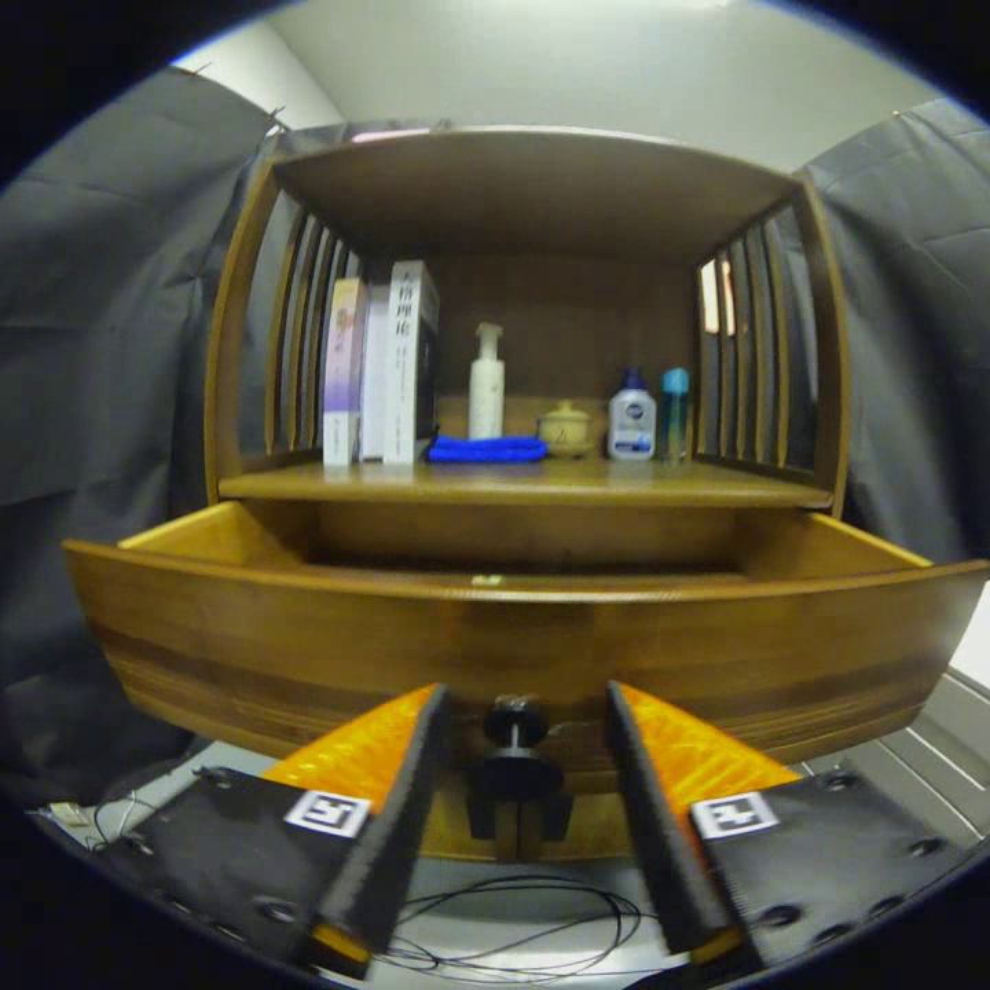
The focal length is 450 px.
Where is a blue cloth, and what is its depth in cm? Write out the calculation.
Pixel: (486, 448)
Opposite edges: (428, 450), (547, 450)
Size in pixels = 547 − 428 = 119 px
Actual size ≈ 13.5 cm
Distance = focal length × actual size / size in pixels = 450 × 13.5 / 119 = 51.1 cm
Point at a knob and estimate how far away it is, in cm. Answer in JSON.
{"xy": [516, 722], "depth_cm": 15.3}
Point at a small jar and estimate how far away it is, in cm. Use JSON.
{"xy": [567, 431], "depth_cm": 56.5}
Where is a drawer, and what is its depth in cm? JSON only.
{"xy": [528, 646], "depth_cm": 15.5}
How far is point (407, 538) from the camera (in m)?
0.49
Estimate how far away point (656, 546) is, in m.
0.49
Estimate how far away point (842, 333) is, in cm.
29.2
